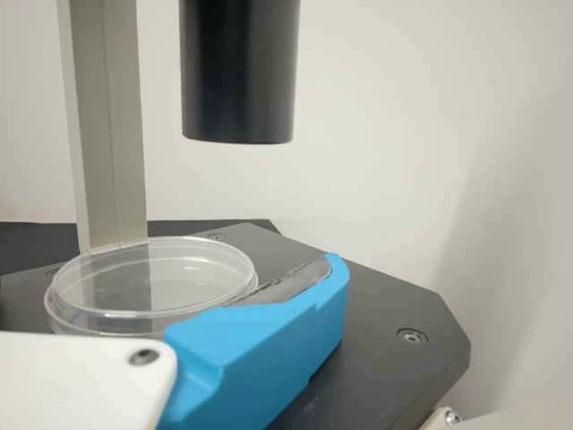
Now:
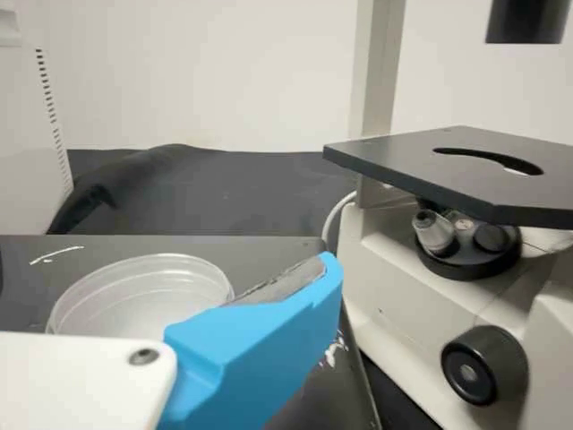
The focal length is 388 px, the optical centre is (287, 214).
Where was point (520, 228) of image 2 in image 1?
hidden
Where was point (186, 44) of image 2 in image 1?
out of view
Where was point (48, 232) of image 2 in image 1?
out of view
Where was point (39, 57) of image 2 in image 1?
out of view
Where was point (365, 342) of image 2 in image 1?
out of view
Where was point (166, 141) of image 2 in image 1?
out of view
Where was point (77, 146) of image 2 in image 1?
out of view
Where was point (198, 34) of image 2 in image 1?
out of view
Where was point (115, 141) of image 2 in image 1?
out of view
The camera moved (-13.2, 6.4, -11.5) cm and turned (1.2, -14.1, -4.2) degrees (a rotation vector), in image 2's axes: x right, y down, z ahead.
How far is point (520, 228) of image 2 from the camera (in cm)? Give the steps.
In image 1: hidden, so can't triangulate
Estimated depth ≈ 30.5 cm
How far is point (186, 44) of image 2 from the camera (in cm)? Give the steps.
In image 1: out of view, so can't triangulate
Estimated depth ≈ 101.4 cm
